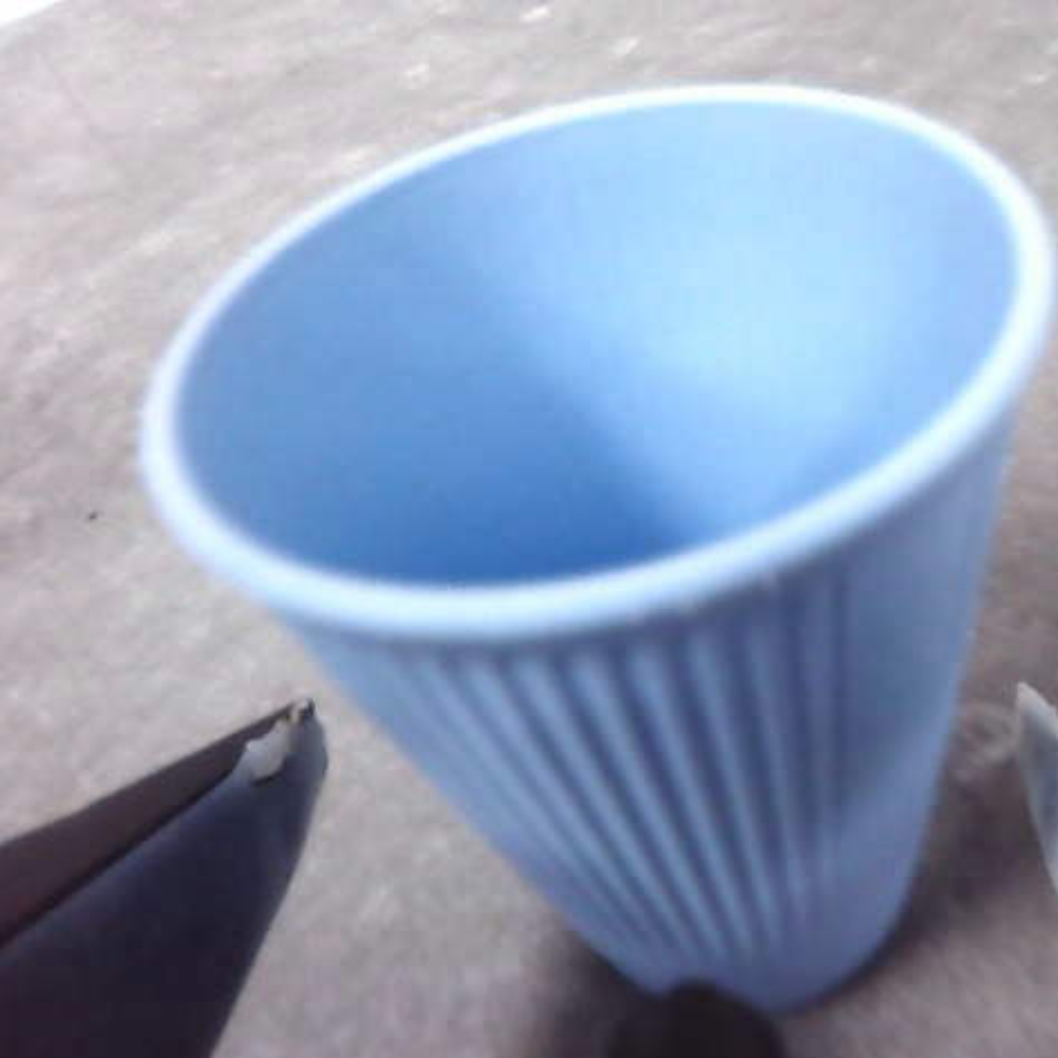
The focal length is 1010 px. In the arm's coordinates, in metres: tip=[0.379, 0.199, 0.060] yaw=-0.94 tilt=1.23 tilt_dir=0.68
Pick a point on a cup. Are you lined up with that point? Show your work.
Cup: pixel (596, 430)
Spot straight below the gripper: (711, 899)
Offset right in the image ≈ -0.009 m
Offset up in the image ≈ 0.034 m
Image right, in the arm's axes = (cos(yaw), sin(yaw)) = (cos(-0.94), sin(-0.94)) = (0.590, -0.808)
Image up, in the arm's axes = (-sin(yaw), cos(yaw)) = (0.808, 0.590)
Move = offset right × image right + offset up × image up = -0.009 × (0.590, -0.808) + 0.034 × (0.808, 0.590) = (0.022, 0.027) m
Target = tip + move = (0.379, 0.199) + (0.022, 0.027) = (0.401, 0.226) m
Length of the move = √(0.022² + 0.027²) = 0.035 m
Lined up (within 0.02 m)? 0.035 ≥ 0.02, so no
